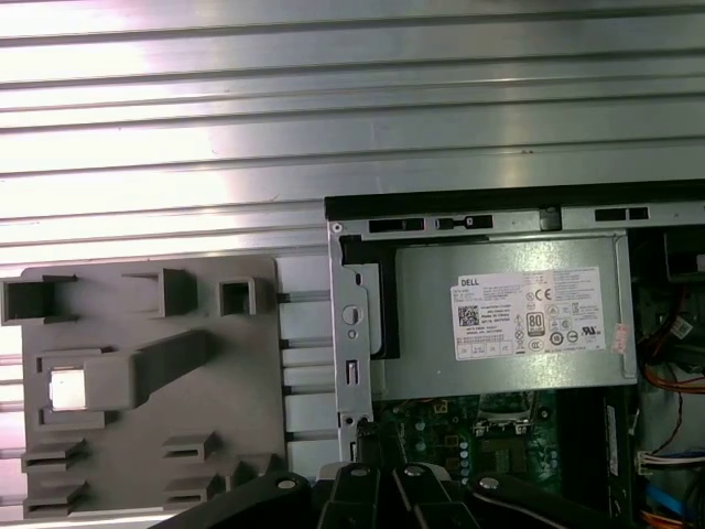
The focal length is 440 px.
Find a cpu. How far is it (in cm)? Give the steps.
Position in the image: (69, 388)
Endpoints: (67, 368), (67, 410)
Apparent size = 410 − 368 = 42 px
Physical size ≈ 3.4 cm
Depth = focal length × physical size / apparent size = 440 × 3.4 / 42 = 35.6 cm
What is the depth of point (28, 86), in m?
0.38
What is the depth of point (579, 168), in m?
0.39
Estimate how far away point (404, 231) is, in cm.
21.2
